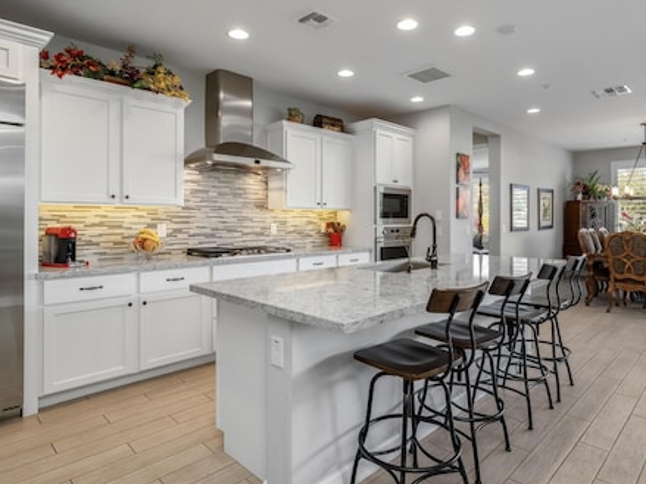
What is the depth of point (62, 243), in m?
3.270
